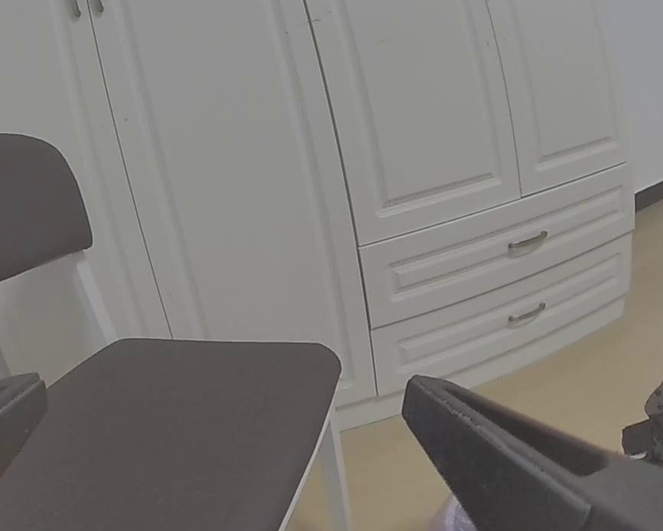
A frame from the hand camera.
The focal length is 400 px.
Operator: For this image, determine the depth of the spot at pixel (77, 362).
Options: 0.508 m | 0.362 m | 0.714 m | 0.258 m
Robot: 0.714 m
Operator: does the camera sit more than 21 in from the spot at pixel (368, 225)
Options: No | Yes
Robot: Yes
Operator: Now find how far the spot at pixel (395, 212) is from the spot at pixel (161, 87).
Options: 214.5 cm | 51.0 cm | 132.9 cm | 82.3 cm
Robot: 51.0 cm
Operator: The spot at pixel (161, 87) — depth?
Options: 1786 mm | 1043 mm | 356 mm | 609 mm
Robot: 609 mm
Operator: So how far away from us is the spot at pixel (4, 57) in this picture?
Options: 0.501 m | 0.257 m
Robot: 0.501 m
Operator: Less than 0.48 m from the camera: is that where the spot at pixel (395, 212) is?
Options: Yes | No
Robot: No
